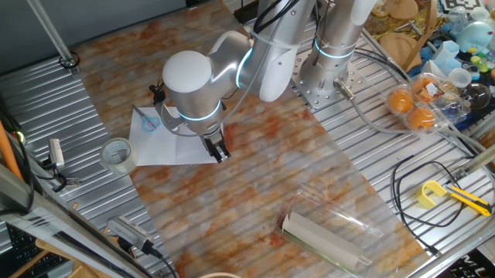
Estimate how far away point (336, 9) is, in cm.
95.5
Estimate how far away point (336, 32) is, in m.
0.999
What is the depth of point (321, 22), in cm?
103.7
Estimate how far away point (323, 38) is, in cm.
104.7
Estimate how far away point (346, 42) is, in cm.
102.9
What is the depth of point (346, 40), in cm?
102.0
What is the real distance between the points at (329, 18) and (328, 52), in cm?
11.4
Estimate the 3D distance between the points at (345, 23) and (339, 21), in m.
0.016
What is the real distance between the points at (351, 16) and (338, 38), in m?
0.087
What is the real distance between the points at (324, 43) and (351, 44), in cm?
7.8
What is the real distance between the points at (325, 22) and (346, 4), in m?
0.110
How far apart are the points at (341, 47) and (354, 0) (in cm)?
17.9
